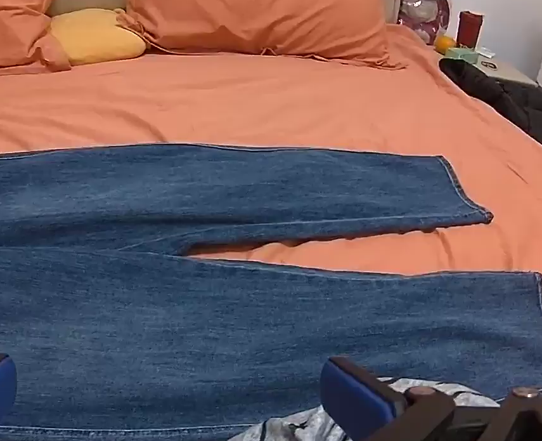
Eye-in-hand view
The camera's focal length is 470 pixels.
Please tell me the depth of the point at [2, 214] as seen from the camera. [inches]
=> 19.8
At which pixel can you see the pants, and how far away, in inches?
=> [152, 276], 17.8 in
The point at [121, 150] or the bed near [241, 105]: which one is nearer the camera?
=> point at [121, 150]
